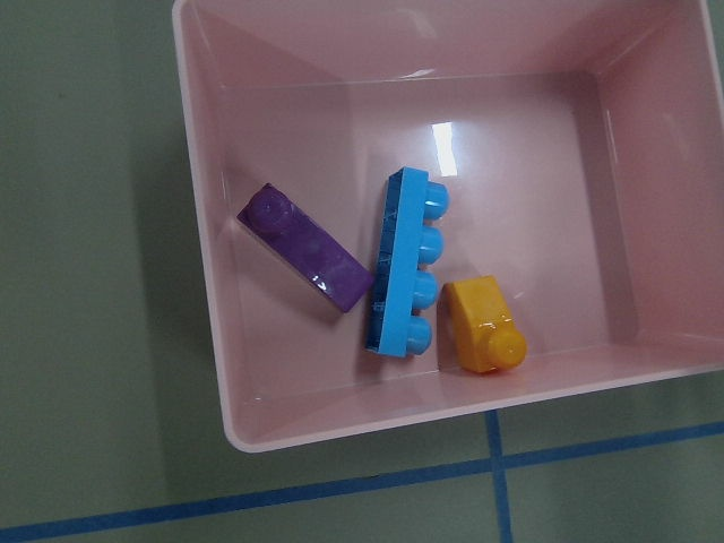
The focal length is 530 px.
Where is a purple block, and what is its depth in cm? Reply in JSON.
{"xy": [269, 214], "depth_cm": 31.6}
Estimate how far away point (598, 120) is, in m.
0.425
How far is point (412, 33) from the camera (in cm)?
34.1
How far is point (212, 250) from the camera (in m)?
0.278
